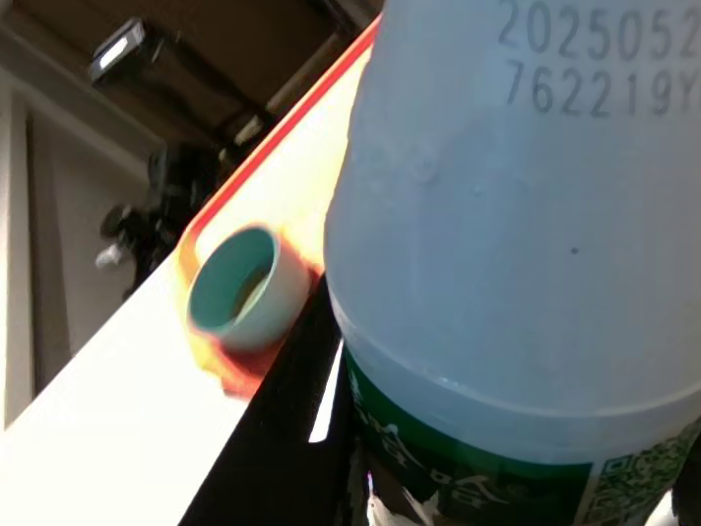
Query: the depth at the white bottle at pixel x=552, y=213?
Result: 5.8 cm
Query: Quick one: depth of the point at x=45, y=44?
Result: 246.1 cm
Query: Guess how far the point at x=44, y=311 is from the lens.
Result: 127.9 cm
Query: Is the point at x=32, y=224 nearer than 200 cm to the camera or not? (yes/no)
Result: Yes
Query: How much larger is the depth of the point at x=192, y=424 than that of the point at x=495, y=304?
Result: 61.5 cm
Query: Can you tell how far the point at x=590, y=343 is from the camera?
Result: 6.1 cm
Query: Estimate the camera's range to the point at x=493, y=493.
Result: 7.6 cm
